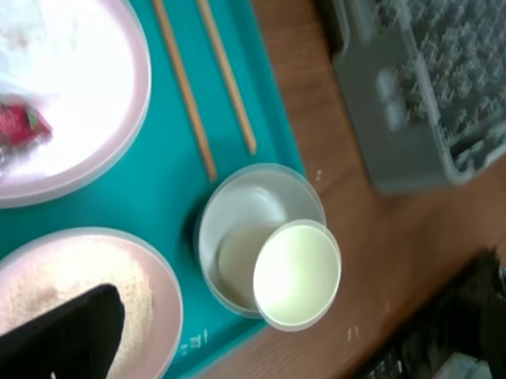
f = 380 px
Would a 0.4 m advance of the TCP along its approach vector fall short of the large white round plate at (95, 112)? No.
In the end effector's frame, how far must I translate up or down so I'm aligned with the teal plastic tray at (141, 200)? Down by 0.078 m.
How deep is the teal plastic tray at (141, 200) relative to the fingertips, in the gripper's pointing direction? 0.185 m.
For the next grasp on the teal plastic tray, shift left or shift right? Left.
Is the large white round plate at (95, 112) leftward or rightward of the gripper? Left.
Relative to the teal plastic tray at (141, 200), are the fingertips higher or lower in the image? Lower.
